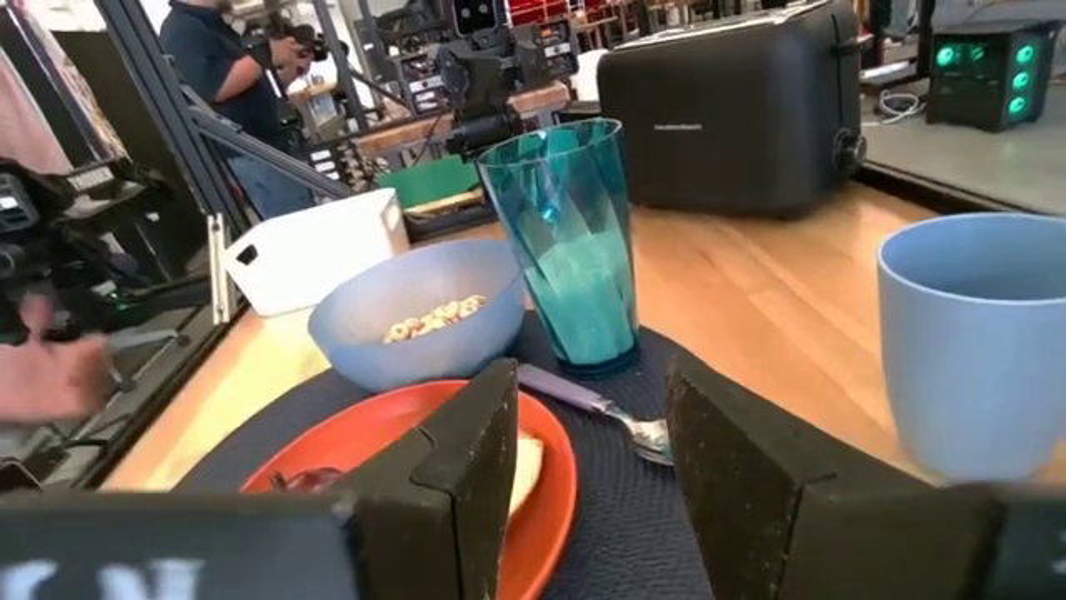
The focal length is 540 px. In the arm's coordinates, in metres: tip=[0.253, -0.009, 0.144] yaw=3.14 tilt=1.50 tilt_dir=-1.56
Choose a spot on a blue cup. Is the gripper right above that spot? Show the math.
Blue cup: at (971, 267)
Where the gripper would land: below the picture
Gap right in the picture ≈ 0.174 m
Gap up in the picture ≈ 0.127 m
Picture right, in the arm's axes = (cos(yaw), sin(yaw)) = (cos(3.14), sin(3.14)) = (-1.000, 0.002)
Picture up, in the arm's axes = (-sin(yaw), cos(yaw)) = (-0.002, -1.000)
Move = gap right * picture right + gap up * picture up = 0.174 * (-1.000, 0.002) + 0.127 * (-0.002, -1.000) = (-0.174, -0.127) m
New position = tip + move = (0.253, -0.009) + (-0.174, -0.127) = (0.079, -0.136) m
Length of the move = sqrt((-0.174)^2 + (-0.127)^2) = 0.215 m
Lined up (within 0.02 m)? 0.215 >= 0.02, so no
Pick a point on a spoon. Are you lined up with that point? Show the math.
Spoon: at (650, 439)
Where the gripper would land: below the picture
Gap right in the picture ≈ 0.024 m
Gap up in the picture ≈ 0.145 m
Picture right, in the arm's axes = (cos(yaw), sin(yaw)) = (cos(3.14), sin(3.14)) = (-1.000, 0.002)
Picture up, in the arm's axes = (-sin(yaw), cos(yaw)) = (-0.002, -1.000)
Move = gap right * picture right + gap up * picture up = 0.024 * (-1.000, 0.002) + 0.145 * (-0.002, -1.000) = (-0.024, -0.145) m
New position = tip + move = (0.253, -0.009) + (-0.024, -0.145) = (0.229, -0.154) m
Length of the move = sqrt((-0.024)^2 + (-0.145)^2) = 0.147 m
Lined up (within 0.02 m)? 0.147 >= 0.02, so no
